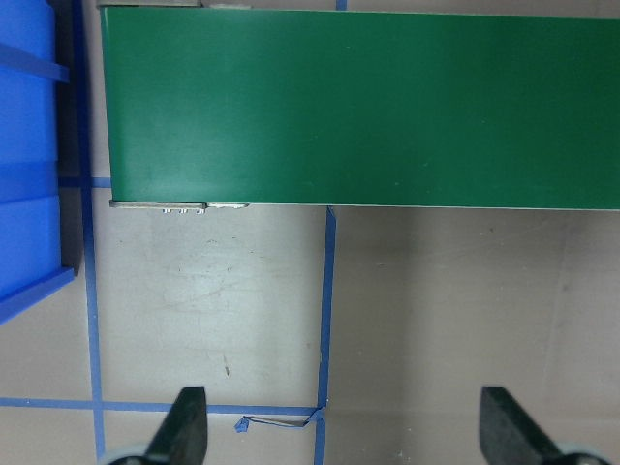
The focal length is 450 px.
> How far off is point [268, 418] from point [594, 125]?
A: 42 cm B: 22 cm
A
> How far off is point [73, 399] from point [346, 66]?
A: 22 cm B: 44 cm C: 87 cm
B
> How far off is point [202, 15] from point [377, 426]?
A: 88 cm B: 43 cm C: 21 cm
B
> depth from camera for point [66, 126]
A: 66 cm B: 103 cm C: 159 cm D: 43 cm
D
> Say whether point [346, 66] is located less than 20 cm from the camera that shot this.
A: No B: Yes
A
> What distance is point [377, 426] from the camera at?
A: 49 cm B: 140 cm C: 70 cm D: 99 cm
A
> Between point [73, 399] and point [594, 125], what's closest to the camera?
A: point [73, 399] B: point [594, 125]
B
